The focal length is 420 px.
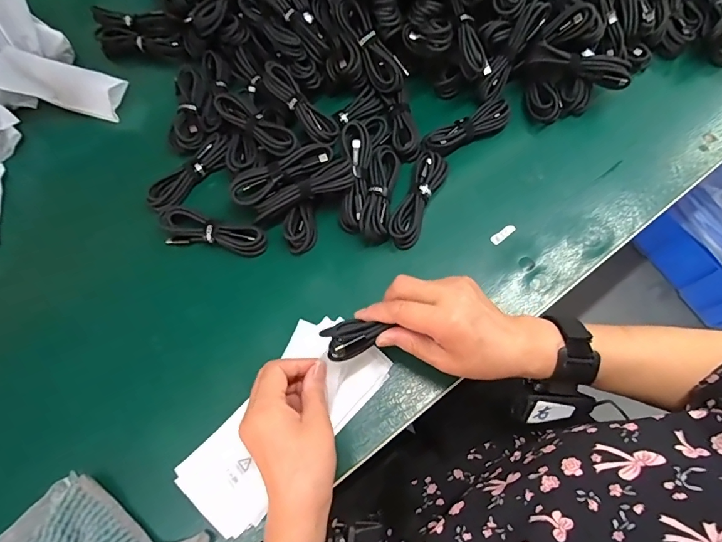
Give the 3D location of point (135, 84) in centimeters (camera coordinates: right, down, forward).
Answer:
(-27.7, -23.1, 55.0)

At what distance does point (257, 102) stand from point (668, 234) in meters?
1.07

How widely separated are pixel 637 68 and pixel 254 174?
0.47 meters

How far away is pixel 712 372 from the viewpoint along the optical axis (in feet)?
0.99

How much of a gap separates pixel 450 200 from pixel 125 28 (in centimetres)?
45.8

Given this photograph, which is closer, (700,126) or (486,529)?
(486,529)

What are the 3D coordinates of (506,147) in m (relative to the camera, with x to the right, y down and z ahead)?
(0.166, -0.139, 0.473)

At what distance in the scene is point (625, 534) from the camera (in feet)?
0.62

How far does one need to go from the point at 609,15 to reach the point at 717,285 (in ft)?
2.80

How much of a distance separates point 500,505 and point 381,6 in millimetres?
481

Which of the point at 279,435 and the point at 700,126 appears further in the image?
the point at 700,126

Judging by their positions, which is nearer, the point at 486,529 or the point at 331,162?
the point at 486,529

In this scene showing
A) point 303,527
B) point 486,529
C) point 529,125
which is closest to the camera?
point 486,529

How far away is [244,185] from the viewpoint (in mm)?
443

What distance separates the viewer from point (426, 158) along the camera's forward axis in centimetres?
45.9

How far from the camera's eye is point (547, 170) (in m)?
0.46

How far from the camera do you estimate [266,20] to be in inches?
19.53

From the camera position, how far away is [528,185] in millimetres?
452

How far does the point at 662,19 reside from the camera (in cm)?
48.7

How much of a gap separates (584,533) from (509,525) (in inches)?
1.55

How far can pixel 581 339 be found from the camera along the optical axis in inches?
12.73

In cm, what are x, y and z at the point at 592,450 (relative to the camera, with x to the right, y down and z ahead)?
(13.8, 10.7, 23.8)

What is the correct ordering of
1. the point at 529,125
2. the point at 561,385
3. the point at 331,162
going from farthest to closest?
the point at 529,125 > the point at 331,162 > the point at 561,385
